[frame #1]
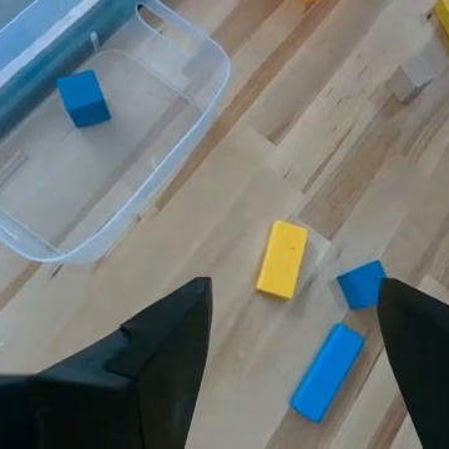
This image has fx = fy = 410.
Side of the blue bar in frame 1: right.
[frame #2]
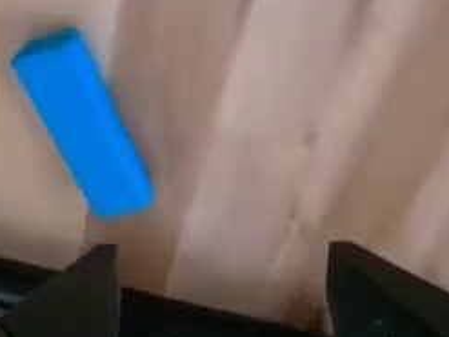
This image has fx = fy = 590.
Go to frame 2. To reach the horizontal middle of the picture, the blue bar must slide right.
